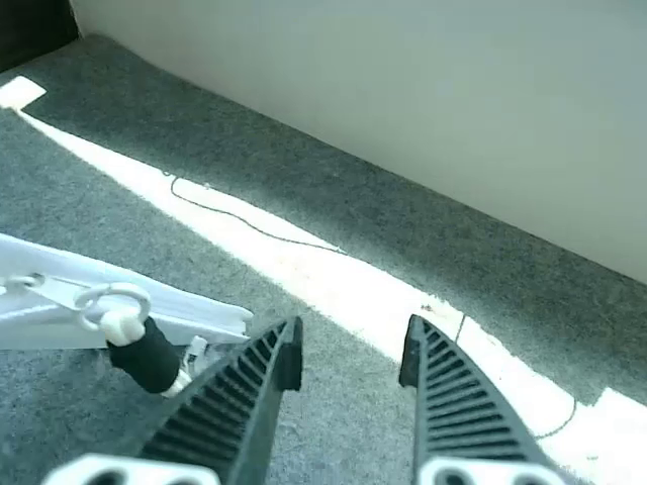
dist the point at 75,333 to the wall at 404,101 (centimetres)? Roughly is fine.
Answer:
approximately 33cm
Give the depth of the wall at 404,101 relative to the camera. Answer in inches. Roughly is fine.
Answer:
approximately 17in
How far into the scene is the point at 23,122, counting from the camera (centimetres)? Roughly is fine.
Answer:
approximately 50cm
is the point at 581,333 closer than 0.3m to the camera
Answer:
no
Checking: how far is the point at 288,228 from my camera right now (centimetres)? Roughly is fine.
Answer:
approximately 43cm
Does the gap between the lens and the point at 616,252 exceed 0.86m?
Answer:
no
